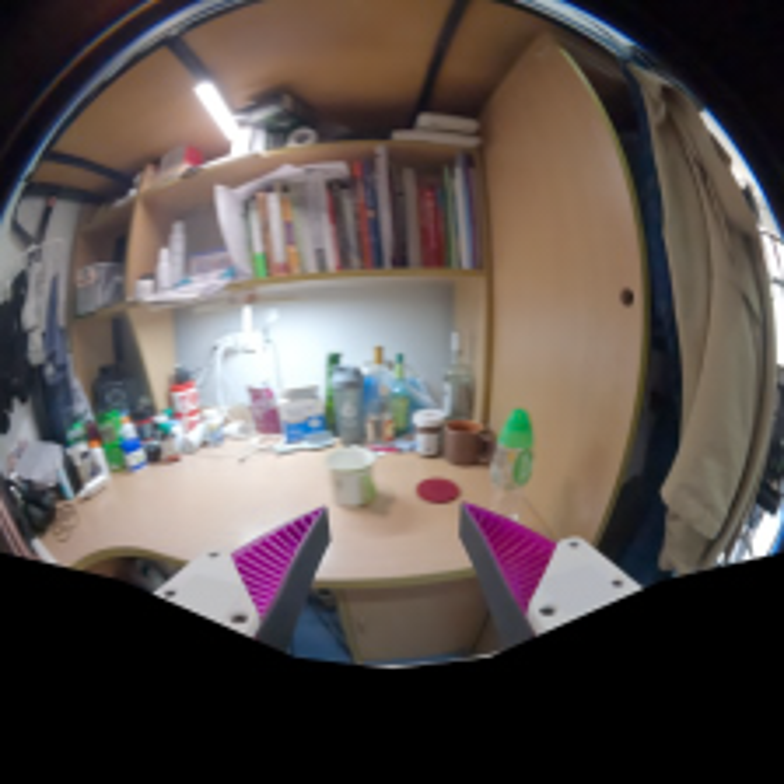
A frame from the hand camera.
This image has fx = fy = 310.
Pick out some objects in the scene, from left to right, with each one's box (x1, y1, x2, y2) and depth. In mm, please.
1. book: [245, 200, 270, 276], 628 mm
2. book: [266, 182, 290, 276], 612 mm
3. white cup: [326, 448, 378, 508], 546 mm
4. book: [340, 182, 364, 270], 653 mm
5. book: [374, 144, 392, 270], 601 mm
6. book: [388, 161, 410, 266], 664 mm
7. green glass bottle: [392, 354, 410, 434], 866 mm
8. book: [402, 168, 424, 270], 633 mm
9. red round coaster: [416, 480, 458, 504], 614 mm
10. book: [416, 178, 438, 266], 665 mm
11. clear glass bottle: [441, 332, 476, 420], 817 mm
12. brown mug: [444, 420, 494, 466], 707 mm

